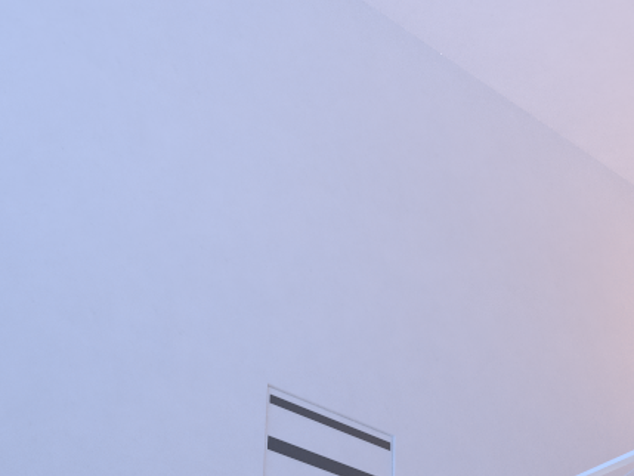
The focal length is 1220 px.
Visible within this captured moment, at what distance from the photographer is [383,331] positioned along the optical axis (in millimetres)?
3114

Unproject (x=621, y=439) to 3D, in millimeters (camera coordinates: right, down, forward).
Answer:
(893, 568, 3549)

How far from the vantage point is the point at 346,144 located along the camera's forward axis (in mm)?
3351

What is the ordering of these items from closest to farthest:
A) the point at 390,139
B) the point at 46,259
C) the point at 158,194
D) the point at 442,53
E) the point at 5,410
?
1. the point at 5,410
2. the point at 46,259
3. the point at 158,194
4. the point at 390,139
5. the point at 442,53

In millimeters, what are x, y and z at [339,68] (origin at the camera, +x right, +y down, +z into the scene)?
(63, -407, 3470)

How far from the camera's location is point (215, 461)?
8.51 feet

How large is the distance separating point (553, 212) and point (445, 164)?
0.44 metres

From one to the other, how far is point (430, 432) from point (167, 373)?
754mm

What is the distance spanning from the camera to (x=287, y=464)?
2.72 m

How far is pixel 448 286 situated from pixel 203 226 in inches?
30.3

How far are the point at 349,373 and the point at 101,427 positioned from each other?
0.72 meters

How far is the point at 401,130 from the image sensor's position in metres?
3.52

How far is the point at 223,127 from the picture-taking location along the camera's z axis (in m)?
3.09

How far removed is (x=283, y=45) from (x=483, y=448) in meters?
1.12

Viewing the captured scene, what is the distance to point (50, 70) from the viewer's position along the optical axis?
2.84 m

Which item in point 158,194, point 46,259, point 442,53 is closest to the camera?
point 46,259

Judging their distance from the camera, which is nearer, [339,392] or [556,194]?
[339,392]

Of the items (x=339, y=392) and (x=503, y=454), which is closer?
(x=339, y=392)

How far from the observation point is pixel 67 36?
2.91 m

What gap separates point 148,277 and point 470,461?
95cm

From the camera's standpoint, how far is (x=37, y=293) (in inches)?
99.7

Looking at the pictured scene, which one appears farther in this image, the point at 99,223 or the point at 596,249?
the point at 596,249

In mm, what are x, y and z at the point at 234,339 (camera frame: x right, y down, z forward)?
(-185, 224, 2796)
